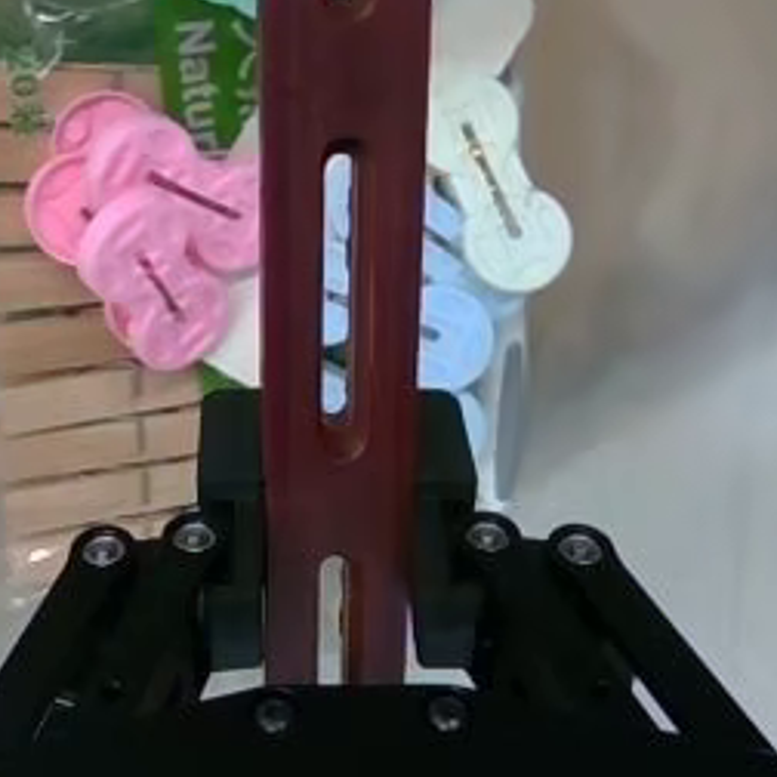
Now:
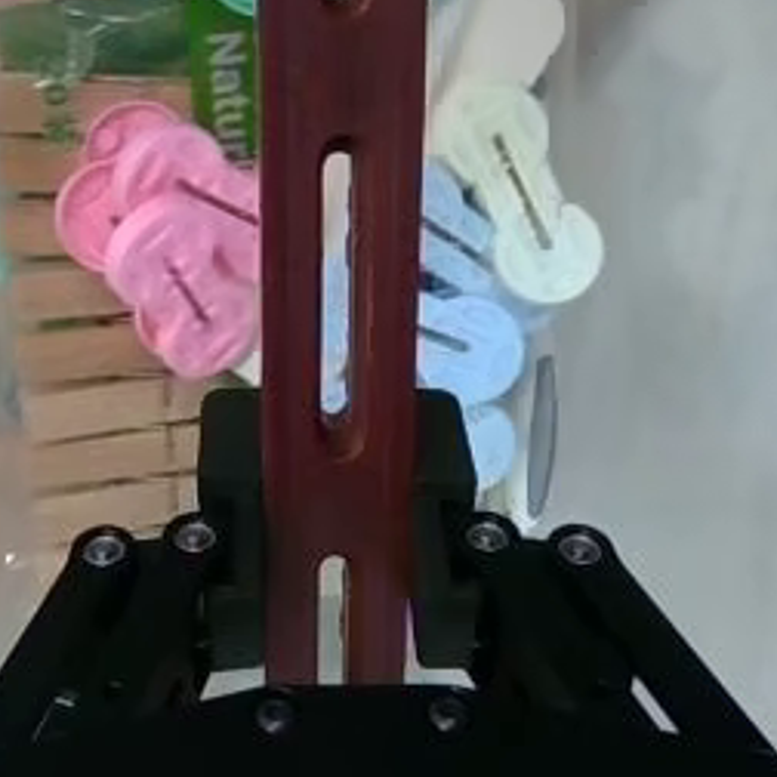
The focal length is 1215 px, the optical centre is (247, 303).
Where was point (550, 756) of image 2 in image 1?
on the gripper
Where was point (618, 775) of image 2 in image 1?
on the gripper
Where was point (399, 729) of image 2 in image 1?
on the gripper
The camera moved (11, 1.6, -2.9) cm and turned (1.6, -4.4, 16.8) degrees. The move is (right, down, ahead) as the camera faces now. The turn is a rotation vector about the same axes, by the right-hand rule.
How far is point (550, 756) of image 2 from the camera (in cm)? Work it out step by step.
In image 1: it moves with the camera, so can't triangulate
Depth by eye: about 11.5 cm
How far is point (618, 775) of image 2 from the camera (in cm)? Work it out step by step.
In image 1: it moves with the camera, so can't triangulate
Depth by eye: about 11.3 cm
